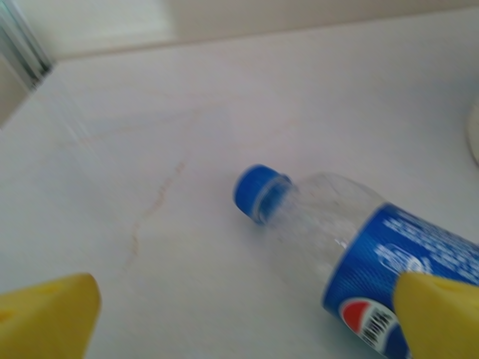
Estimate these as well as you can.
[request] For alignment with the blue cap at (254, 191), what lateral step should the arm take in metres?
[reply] 0.006 m to the right.
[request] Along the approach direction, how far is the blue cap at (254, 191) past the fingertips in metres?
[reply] About 0.067 m.
